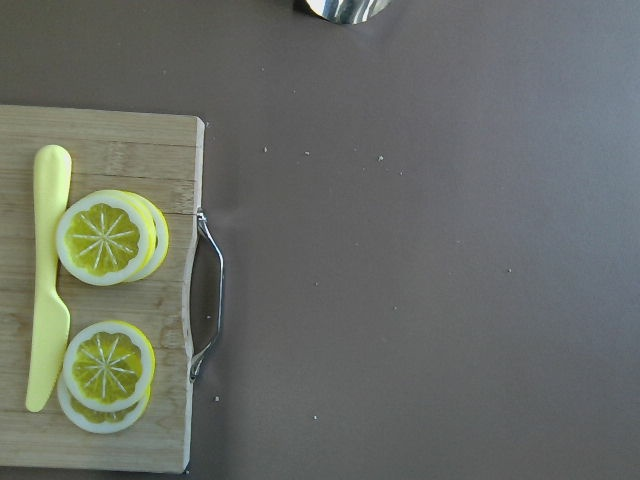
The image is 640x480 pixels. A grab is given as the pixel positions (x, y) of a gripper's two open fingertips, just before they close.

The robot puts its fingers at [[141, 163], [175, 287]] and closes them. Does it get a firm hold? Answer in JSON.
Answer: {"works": false, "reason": "slips"}

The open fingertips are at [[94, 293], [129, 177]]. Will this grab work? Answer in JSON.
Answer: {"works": true}

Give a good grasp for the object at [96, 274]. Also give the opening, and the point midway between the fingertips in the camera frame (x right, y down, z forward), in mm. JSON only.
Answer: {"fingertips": [[108, 175], [122, 298]], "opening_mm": 81, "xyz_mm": [-134, -1, 301]}

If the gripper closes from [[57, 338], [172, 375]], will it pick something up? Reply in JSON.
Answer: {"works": true}

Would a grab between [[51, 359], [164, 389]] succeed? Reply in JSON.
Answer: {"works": true}

